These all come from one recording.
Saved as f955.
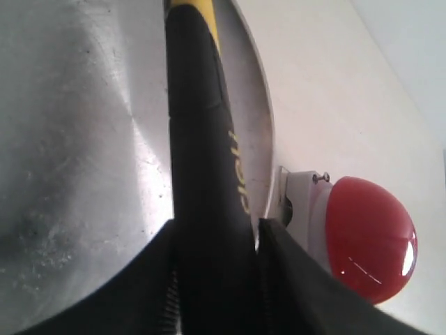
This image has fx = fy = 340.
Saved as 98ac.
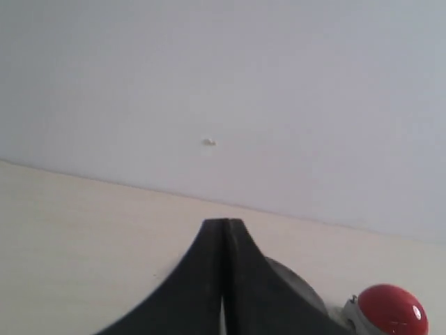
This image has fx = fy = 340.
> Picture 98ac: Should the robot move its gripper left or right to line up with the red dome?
right
